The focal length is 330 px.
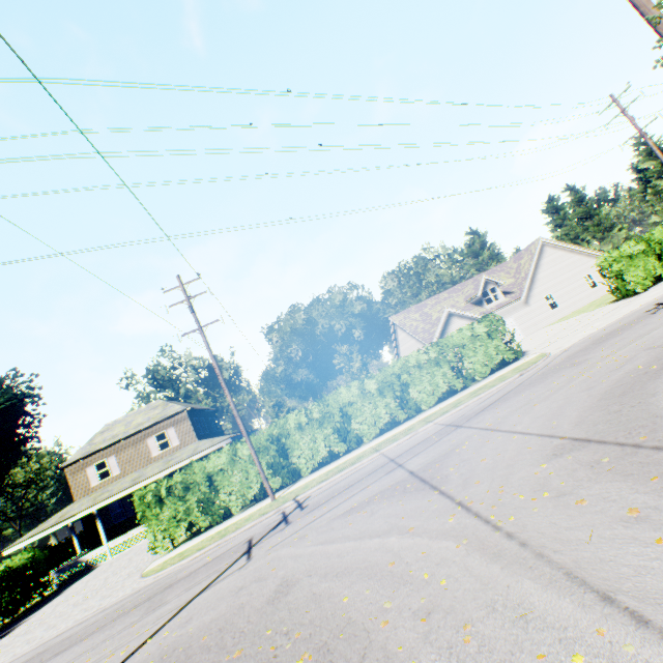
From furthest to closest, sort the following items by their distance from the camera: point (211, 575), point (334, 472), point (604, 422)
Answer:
point (334, 472) > point (211, 575) > point (604, 422)

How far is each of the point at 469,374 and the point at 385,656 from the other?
663 inches

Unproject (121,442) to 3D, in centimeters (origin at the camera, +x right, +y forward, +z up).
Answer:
(-1763, 2786, -936)

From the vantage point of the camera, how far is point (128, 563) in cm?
1858

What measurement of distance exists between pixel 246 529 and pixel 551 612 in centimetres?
1205

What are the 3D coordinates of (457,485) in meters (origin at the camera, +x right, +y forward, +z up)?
(2.78, 7.33, -3.40)

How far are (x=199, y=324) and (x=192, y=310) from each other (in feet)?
2.62

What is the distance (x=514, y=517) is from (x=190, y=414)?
95.2ft

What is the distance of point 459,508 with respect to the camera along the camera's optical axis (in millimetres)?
6305

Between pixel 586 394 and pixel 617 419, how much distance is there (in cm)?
241

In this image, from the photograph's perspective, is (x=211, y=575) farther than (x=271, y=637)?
Yes

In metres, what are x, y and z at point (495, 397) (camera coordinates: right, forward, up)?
(6.76, 13.66, -2.71)

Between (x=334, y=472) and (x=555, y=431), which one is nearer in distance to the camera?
(x=555, y=431)

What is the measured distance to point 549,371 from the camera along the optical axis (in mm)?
13375

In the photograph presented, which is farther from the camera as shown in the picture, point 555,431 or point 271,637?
point 555,431

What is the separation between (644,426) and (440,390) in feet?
41.3

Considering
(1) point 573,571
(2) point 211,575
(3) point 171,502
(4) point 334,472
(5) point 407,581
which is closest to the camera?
(1) point 573,571

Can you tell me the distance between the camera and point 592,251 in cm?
3275

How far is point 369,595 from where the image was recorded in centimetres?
510

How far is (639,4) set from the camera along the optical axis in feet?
21.0

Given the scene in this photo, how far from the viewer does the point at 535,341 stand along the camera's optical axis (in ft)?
80.3

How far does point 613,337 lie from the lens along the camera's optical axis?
13477 millimetres

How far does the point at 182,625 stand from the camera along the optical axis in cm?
737
